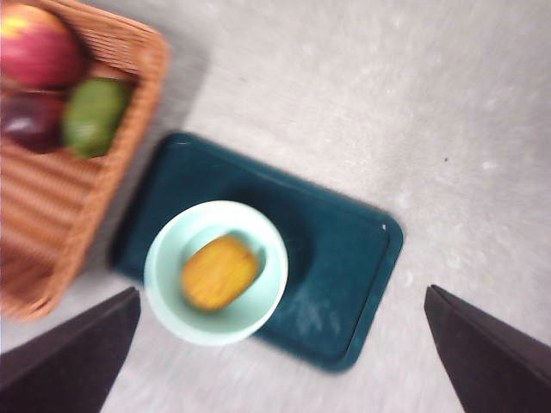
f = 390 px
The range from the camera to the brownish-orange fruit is 34.6 centimetres.
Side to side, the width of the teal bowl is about 12.9 centimetres.
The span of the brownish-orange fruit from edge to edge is 7.3 centimetres.
